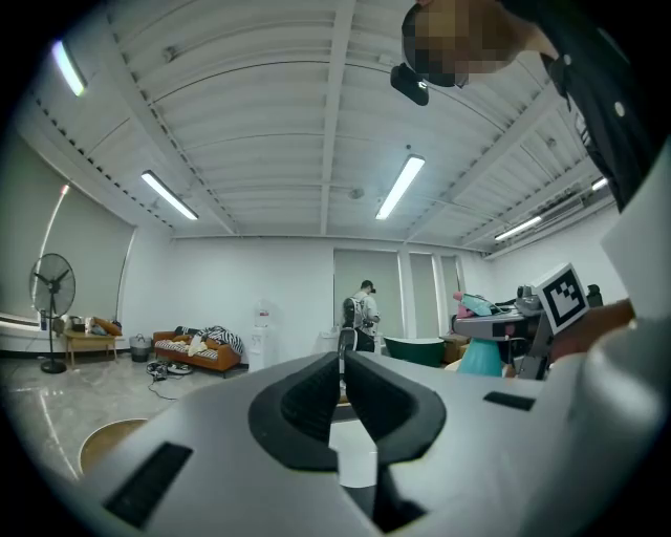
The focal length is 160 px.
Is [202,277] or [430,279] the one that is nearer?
[202,277]

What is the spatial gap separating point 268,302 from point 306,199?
190.8cm

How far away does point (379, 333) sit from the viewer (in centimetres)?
257.0

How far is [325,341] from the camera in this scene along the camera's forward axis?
242.6 cm

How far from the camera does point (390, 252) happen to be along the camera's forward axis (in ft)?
11.539

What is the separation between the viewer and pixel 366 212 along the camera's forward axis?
2.677 m

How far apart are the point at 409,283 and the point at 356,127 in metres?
3.025

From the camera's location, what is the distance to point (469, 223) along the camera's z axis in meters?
2.752

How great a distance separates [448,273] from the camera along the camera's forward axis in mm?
3533

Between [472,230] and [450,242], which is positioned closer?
[472,230]

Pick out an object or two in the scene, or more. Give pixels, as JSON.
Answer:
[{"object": "bottle", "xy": [481, 358]}]

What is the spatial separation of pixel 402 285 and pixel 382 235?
1.193 m

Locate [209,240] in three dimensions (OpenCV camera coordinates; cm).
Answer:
(-287.1, -65.3, 295.4)

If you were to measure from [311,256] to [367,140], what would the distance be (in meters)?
2.269

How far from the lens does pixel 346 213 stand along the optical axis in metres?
2.731

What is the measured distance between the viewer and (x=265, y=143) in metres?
1.355

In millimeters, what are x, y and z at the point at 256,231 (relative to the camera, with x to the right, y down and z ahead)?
(-1656, -792, 2995)
